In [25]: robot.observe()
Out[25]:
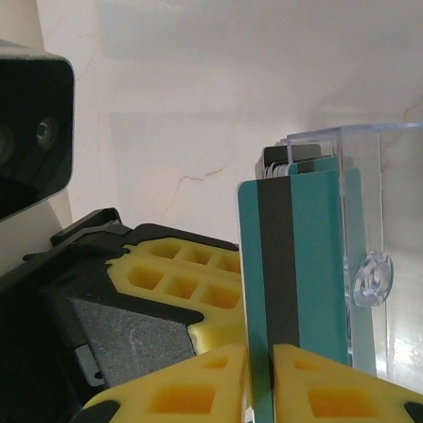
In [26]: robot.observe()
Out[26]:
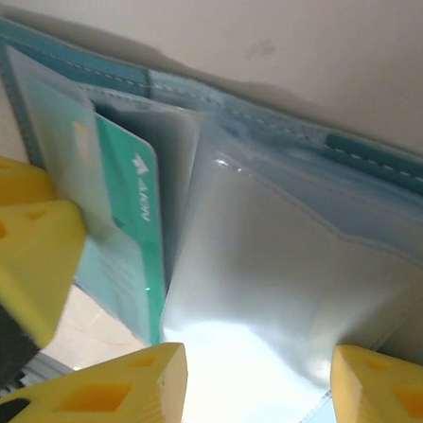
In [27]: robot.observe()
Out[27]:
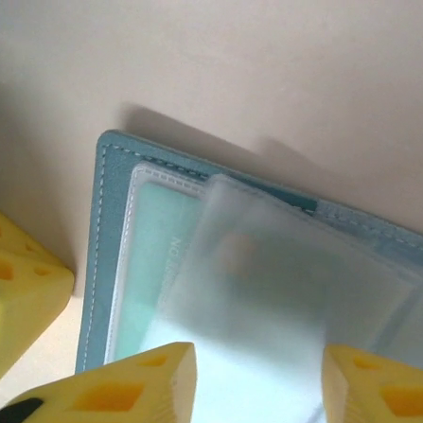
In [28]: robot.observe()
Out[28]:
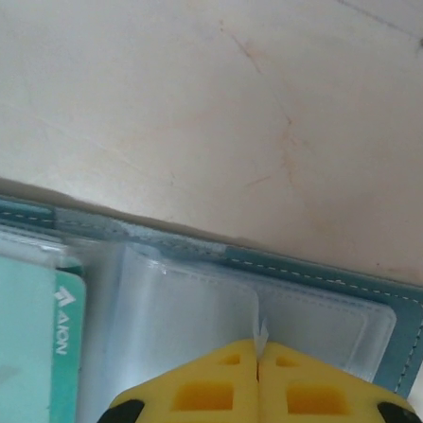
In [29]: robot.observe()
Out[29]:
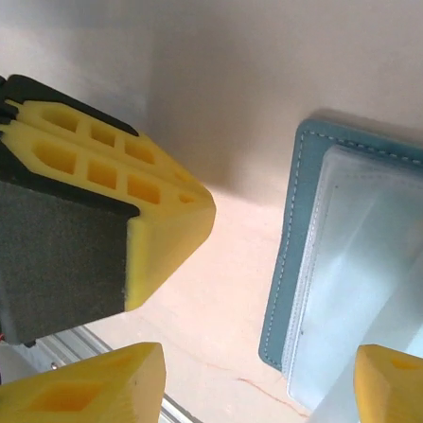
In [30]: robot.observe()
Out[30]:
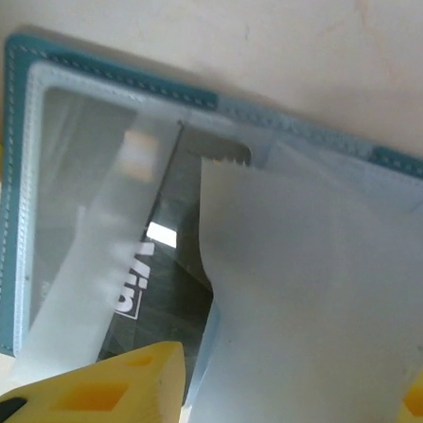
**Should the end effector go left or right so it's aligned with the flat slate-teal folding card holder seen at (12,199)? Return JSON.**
{"value": "left"}

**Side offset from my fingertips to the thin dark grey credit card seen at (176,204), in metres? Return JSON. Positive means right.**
{"right_m": -0.023}

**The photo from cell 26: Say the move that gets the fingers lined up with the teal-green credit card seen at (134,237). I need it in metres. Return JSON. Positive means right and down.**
{"right_m": -0.036, "down_m": -0.022}

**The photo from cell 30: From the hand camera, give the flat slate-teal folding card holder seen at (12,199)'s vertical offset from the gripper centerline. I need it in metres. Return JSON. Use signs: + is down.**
{"down_m": -0.030}

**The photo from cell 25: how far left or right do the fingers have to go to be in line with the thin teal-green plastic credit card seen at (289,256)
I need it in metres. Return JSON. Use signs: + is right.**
{"right_m": 0.008}

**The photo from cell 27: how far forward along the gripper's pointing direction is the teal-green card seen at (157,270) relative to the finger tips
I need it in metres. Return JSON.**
{"value_m": 0.024}

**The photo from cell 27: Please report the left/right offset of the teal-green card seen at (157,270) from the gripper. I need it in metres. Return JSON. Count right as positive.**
{"right_m": -0.030}

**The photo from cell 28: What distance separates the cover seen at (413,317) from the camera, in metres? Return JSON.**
{"value_m": 0.098}

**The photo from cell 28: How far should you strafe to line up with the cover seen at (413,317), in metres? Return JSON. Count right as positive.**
{"right_m": 0.040}

